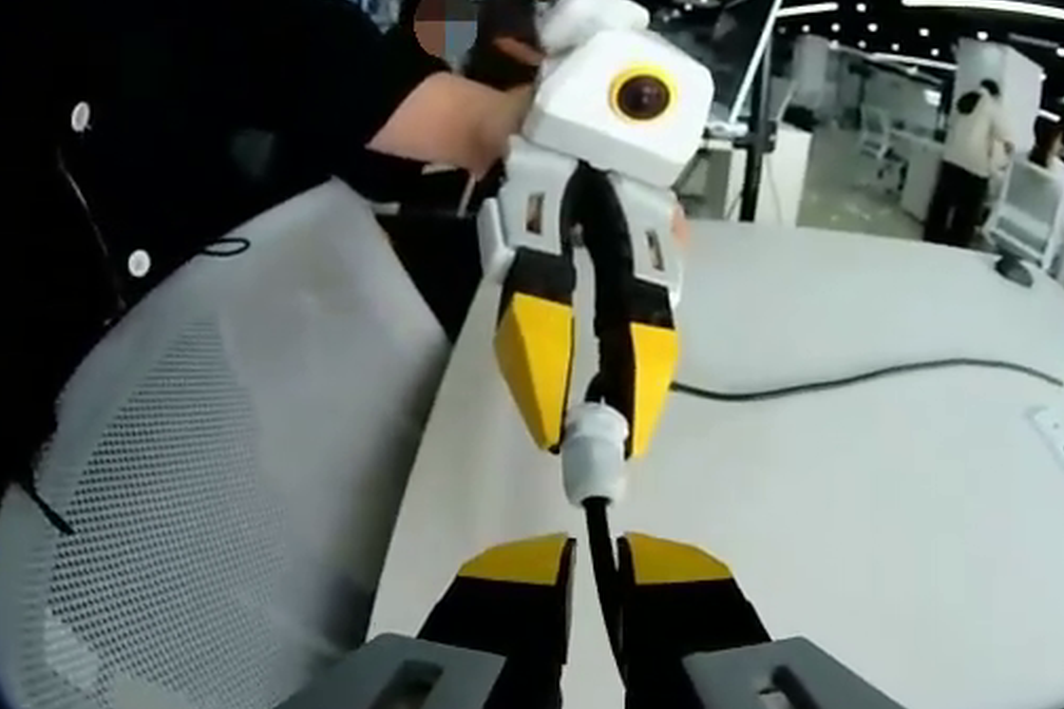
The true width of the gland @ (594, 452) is 2 cm.
